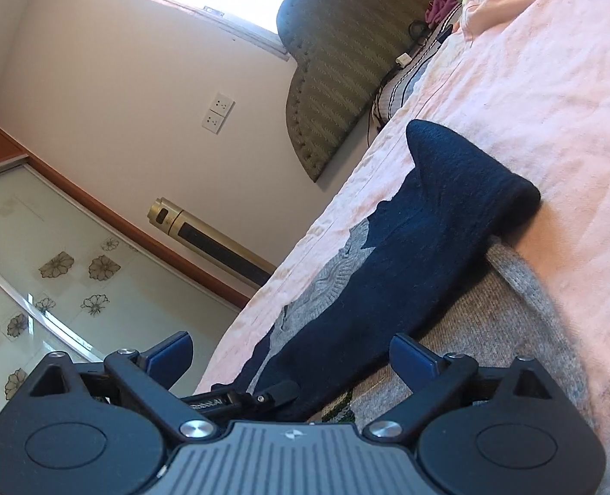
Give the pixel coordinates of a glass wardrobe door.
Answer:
[16,273]

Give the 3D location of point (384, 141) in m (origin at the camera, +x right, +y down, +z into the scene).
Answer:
(0.133, -0.179, 0.507)

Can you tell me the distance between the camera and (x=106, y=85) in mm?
1256

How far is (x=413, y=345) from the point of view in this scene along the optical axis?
4.41 inches

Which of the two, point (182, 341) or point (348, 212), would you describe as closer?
point (182, 341)

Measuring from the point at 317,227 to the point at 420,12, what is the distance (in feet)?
3.588

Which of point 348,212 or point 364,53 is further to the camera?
point 364,53

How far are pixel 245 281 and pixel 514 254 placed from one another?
1297 millimetres

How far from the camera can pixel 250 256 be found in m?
1.342

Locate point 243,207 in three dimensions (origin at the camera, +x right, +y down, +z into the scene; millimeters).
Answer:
(-279, -182, 1443)

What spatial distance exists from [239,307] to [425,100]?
1441 millimetres

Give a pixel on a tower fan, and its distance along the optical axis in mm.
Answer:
(206, 238), 1291 mm

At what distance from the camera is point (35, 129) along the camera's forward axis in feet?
4.430

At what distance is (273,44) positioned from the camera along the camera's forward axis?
1.161 m

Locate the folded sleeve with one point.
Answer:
(425,248)

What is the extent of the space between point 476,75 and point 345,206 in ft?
0.957

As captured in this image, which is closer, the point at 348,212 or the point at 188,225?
the point at 348,212

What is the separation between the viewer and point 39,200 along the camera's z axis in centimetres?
128.0

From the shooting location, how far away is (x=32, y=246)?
107.1 cm

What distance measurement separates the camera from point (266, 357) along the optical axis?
404 millimetres
